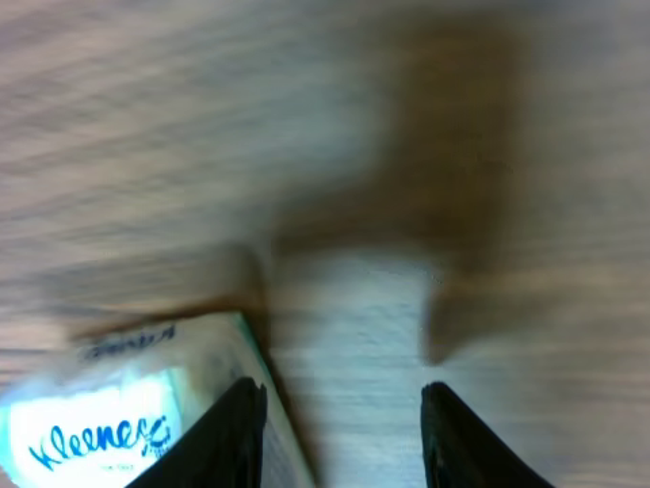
- How far sideways must you move the gripper to be aligned with the Kleenex tissue pack near <81, 424> in metres?
- 0.059 meters left
